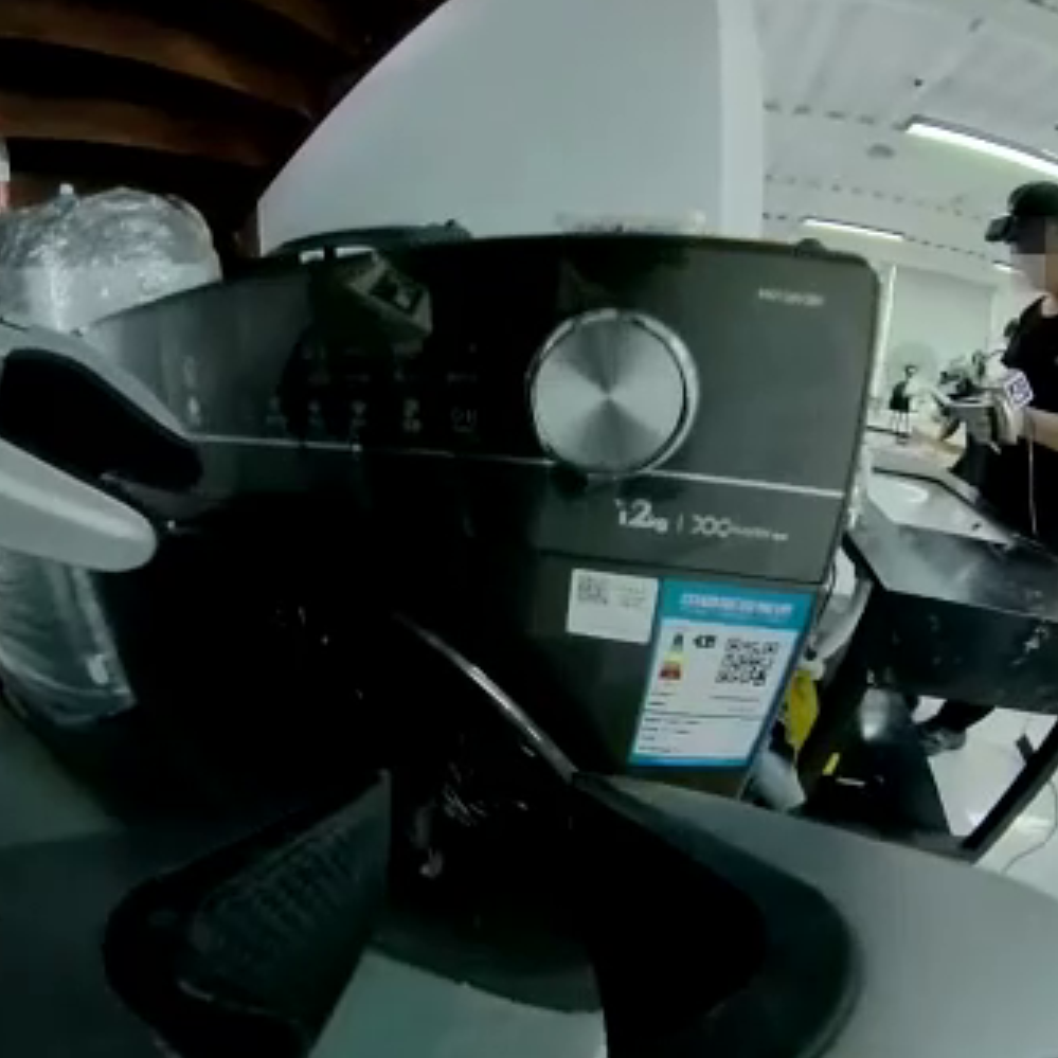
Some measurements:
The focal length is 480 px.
Relative to the camera, the label sticker sits at a depth of 20.8 centimeters.
The round knob is approximately 6.4 centimeters in width.
